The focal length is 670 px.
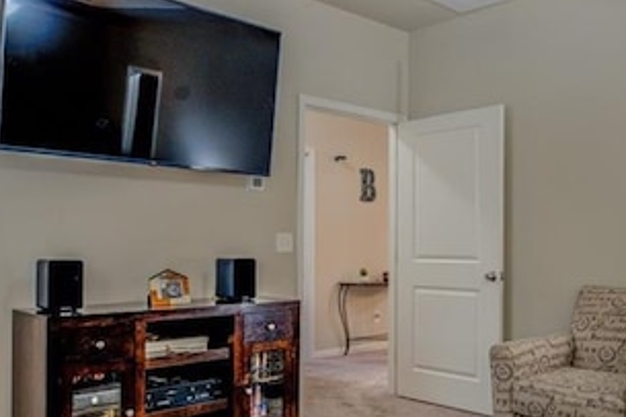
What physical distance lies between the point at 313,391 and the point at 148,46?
278 cm

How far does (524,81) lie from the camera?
4250 mm

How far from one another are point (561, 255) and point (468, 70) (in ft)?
4.69

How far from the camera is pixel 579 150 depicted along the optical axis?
13.0ft

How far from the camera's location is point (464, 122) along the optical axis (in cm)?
444

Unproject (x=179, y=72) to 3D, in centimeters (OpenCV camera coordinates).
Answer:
(-67, -69, 356)

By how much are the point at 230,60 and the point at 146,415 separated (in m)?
1.91

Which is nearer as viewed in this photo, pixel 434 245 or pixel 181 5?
pixel 181 5

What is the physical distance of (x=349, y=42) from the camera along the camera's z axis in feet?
15.1

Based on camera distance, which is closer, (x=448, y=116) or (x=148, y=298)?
(x=148, y=298)

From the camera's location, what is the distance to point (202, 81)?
12.0 ft

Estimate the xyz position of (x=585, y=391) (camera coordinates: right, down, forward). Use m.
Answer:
(1.23, 0.82, 2.87)

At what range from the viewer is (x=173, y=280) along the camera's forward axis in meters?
3.43

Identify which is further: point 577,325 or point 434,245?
point 434,245

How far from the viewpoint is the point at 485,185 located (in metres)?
4.28

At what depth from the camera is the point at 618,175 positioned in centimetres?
376

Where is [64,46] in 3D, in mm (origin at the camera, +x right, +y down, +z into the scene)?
(-1089, -712, 3140)

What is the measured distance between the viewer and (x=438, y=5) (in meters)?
4.38

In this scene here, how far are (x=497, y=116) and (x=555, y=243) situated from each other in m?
0.90

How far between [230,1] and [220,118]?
2.44 feet

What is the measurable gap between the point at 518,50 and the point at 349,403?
2611 mm
